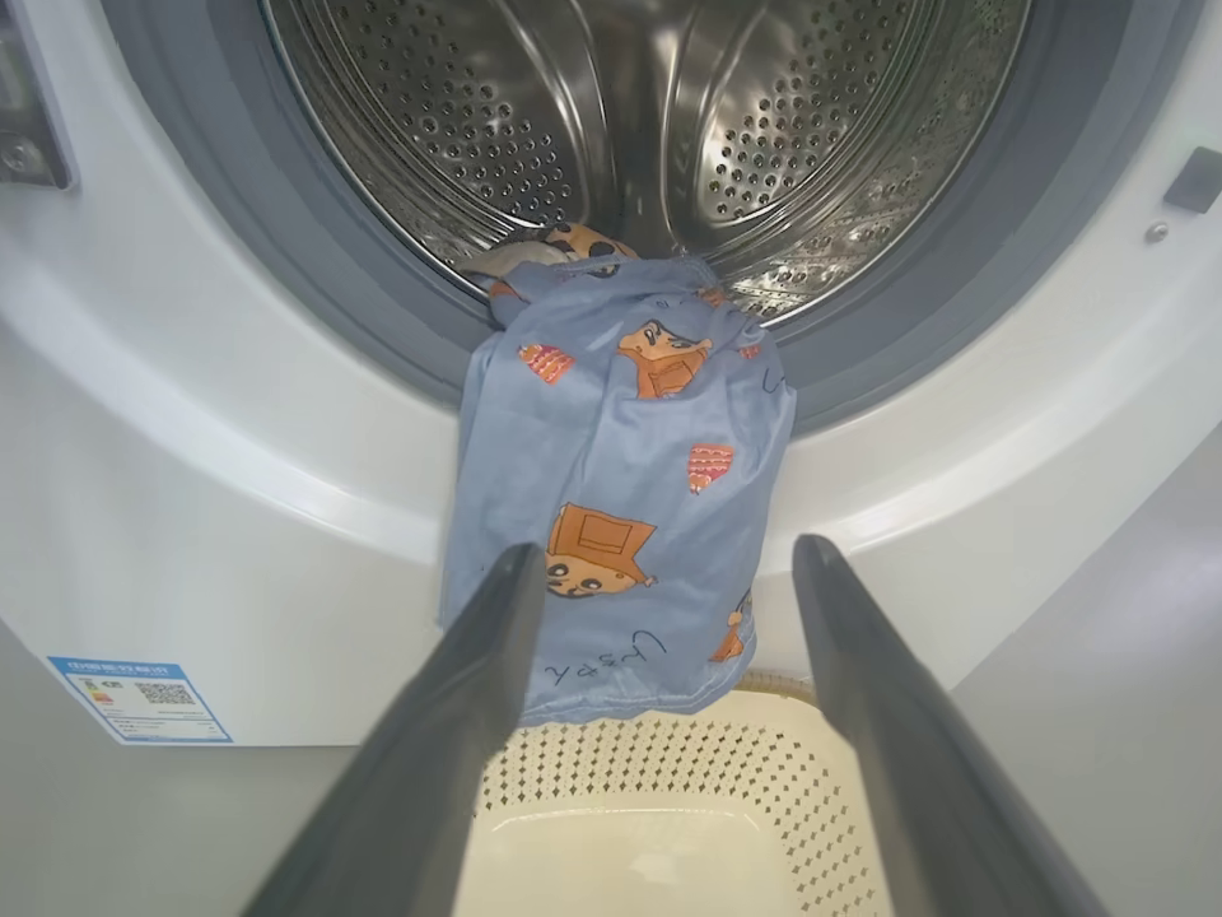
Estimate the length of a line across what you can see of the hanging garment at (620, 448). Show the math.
Real size ≈ 22.6 cm
Endpoints: (601, 719), (635, 257)
Apparent size = √((635 − 601)² + (719 − 257)²) = 463 px
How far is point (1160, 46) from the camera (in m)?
0.195
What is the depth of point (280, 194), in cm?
19.5
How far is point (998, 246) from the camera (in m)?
0.245
